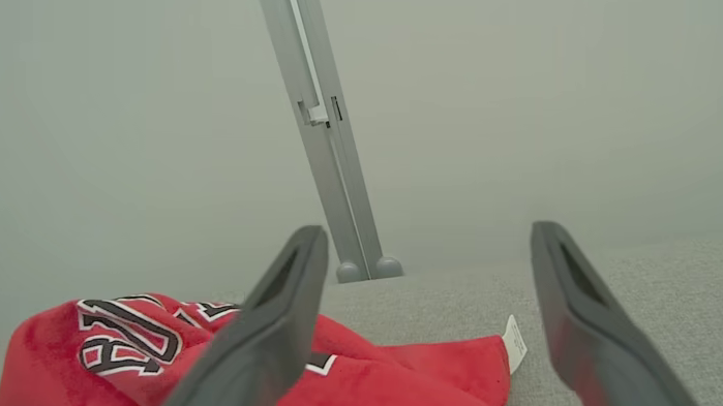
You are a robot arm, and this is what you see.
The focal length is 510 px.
Give the 3D distance separating the point at (175, 135) and the point at (424, 93).
=> 15.6 in.
Give the 3D distance separating the point at (722, 347) and the point at (180, 67).
=> 29.3 in.
Give the 3D distance separating the point at (314, 59) and the point at (161, 317).
=> 19.7 in.
